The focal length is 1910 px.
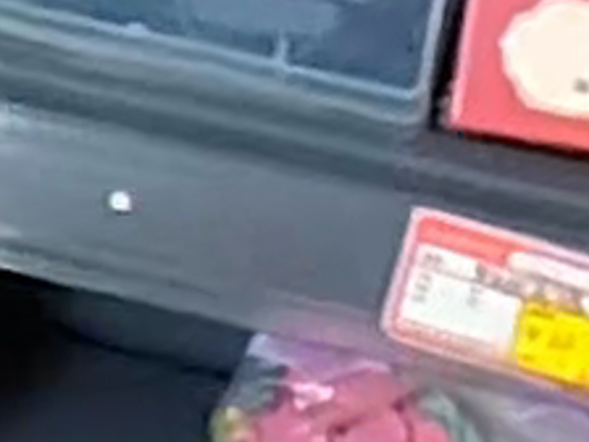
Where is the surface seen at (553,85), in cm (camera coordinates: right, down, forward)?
(5.6, -3.0, 42.0)

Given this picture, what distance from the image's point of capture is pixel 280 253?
1.496 feet

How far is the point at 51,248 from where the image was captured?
0.460 meters

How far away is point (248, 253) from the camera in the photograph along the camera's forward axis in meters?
0.456

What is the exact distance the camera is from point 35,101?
45.3cm

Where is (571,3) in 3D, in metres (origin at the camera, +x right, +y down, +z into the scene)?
(0.060, -0.047, 0.419)

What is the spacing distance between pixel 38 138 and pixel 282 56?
0.065 meters

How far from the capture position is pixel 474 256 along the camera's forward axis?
0.442 meters

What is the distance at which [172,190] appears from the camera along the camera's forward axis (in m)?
0.452

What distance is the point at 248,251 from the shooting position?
45.6 centimetres

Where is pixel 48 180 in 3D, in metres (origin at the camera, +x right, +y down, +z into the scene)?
(-0.059, -0.010, 0.457)

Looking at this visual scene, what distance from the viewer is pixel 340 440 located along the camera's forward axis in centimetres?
83.9

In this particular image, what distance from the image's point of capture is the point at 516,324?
0.444 metres

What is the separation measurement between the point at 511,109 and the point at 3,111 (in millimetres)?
122
